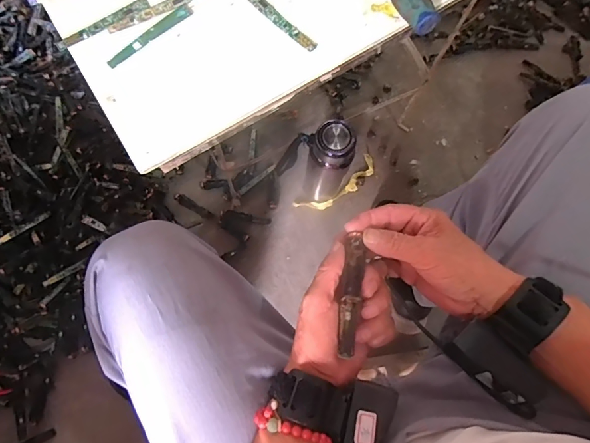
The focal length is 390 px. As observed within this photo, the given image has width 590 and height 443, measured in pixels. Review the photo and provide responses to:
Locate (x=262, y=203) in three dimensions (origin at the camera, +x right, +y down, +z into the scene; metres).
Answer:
(-0.069, -0.037, 0.803)

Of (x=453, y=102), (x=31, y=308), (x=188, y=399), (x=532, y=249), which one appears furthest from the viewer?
(x=453, y=102)

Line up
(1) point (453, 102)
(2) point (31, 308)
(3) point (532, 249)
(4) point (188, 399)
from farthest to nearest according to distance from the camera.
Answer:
1. (1) point (453, 102)
2. (2) point (31, 308)
3. (3) point (532, 249)
4. (4) point (188, 399)

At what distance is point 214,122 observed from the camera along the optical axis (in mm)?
372

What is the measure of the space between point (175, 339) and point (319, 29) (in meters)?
0.326

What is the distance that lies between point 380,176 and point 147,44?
0.564m

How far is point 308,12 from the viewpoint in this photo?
0.397 m

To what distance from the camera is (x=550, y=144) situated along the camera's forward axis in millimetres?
357

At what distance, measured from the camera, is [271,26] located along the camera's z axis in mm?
389

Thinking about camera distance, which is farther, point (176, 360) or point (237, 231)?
point (237, 231)

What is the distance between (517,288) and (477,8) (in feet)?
2.739

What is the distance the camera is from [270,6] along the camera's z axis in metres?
0.395

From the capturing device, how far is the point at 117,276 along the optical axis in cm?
33.3

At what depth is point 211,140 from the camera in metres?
0.376

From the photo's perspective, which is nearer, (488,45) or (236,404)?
(236,404)

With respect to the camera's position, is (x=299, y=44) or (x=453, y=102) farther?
(x=453, y=102)

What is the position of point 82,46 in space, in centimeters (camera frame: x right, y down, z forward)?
(-20.8, -17.1, 36.9)

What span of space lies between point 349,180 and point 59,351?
64.6 cm

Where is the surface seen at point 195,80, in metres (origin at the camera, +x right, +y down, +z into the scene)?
(-0.100, -0.140, 0.379)

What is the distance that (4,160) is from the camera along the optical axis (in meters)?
0.733

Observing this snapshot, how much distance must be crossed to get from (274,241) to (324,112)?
310mm

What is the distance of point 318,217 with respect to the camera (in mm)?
795

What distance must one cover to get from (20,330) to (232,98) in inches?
25.38
